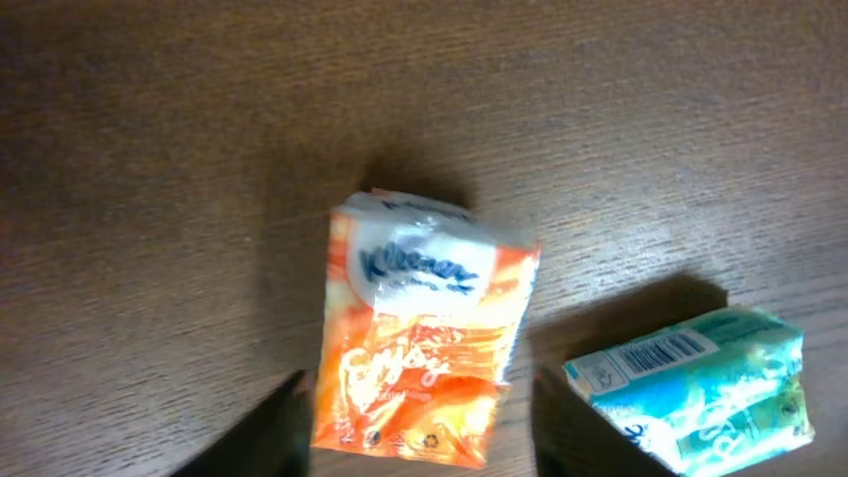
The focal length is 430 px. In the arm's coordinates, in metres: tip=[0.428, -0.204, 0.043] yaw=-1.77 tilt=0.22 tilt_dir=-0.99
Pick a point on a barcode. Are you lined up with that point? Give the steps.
Barcode: pixel (645, 357)
Where the gripper would land: (409, 341)
Error right in the picture ≈ 0.085 m
Error up in the picture ≈ -0.023 m
Picture right, in the arm's axes = (cos(yaw), sin(yaw)) = (cos(-1.77), sin(-1.77)) = (-0.198, -0.980)
Picture up, in the arm's axes = (-sin(yaw), cos(yaw)) = (0.980, -0.198)
Move = error right × picture right + error up × picture up = 0.085 × (-0.198, -0.980) + (-0.023) × (0.980, -0.198) = (-0.039, -0.079) m
New position = tip + move = (0.428, -0.204) + (-0.039, -0.079) = (0.389, -0.283) m
Distance to move = √((-0.039)² + (-0.079)²) = 0.088 m
Lined up (within 0.02 m)? 0.088 ≥ 0.02, so no
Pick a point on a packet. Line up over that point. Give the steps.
Packet: pixel (431, 272)
Where the gripper would land: (409, 341)
Error right in the picture ≈ 0.006 m
Error up in the picture ≈ 0.021 m
Picture right, in the arm's axes = (cos(yaw), sin(yaw)) = (cos(-1.77), sin(-1.77)) = (-0.198, -0.980)
Picture up, in the arm's axes = (-sin(yaw), cos(yaw)) = (0.980, -0.198)
Move = error right × picture right + error up × picture up = 0.006 × (-0.198, -0.980) + 0.021 × (0.980, -0.198) = (0.019, -0.010) m
New position = tip + move = (0.428, -0.204) + (0.019, -0.010) = (0.447, -0.214) m
Distance to move = √(0.019² + (-0.010)²) = 0.021 m
Lined up already (within 0.02 m)? 0.021 ≥ 0.02, so no
